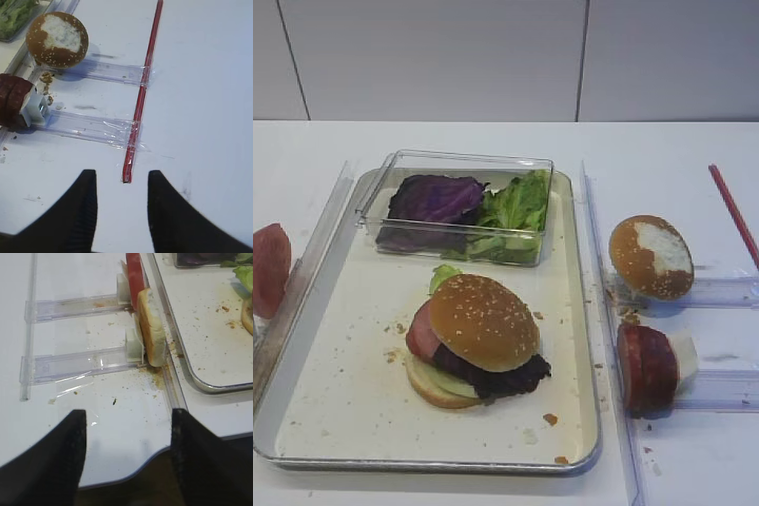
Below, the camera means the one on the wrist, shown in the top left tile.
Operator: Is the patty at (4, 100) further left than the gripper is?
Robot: Yes.
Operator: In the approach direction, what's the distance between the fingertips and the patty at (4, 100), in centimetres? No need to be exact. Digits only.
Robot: 18
